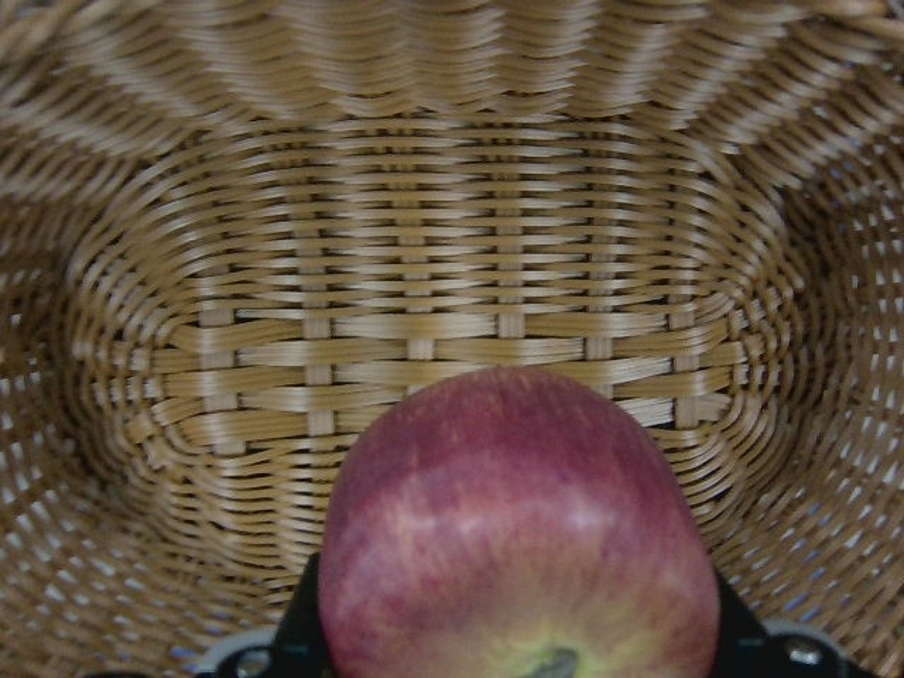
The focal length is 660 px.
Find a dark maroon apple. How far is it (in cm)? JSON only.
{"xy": [513, 537], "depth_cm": 10.3}
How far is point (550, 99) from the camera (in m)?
0.206
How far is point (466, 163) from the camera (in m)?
0.215
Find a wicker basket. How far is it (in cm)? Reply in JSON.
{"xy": [284, 215], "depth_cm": 21.5}
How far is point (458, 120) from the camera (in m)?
0.213
